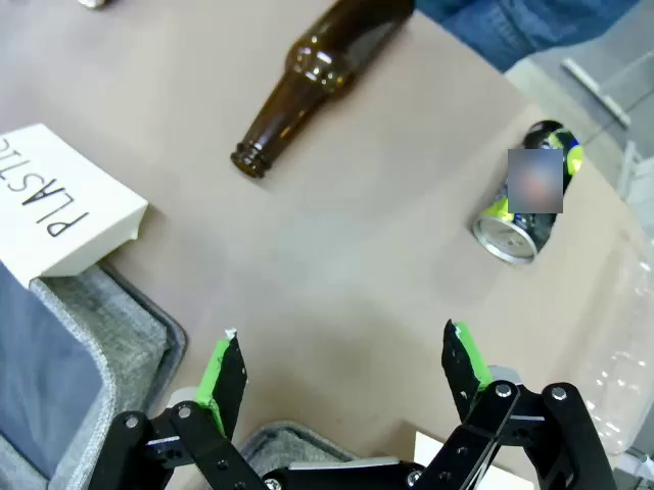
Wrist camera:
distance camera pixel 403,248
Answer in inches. Approximately 7.5 in.
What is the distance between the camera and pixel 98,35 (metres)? Around 0.212 m.
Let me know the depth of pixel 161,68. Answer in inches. I'd say 8.1 in.
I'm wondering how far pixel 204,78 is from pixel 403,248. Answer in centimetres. It comes to 15.5 cm.
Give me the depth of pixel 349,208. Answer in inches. Roughly 7.7 in from the viewpoint.
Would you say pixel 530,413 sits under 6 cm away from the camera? no
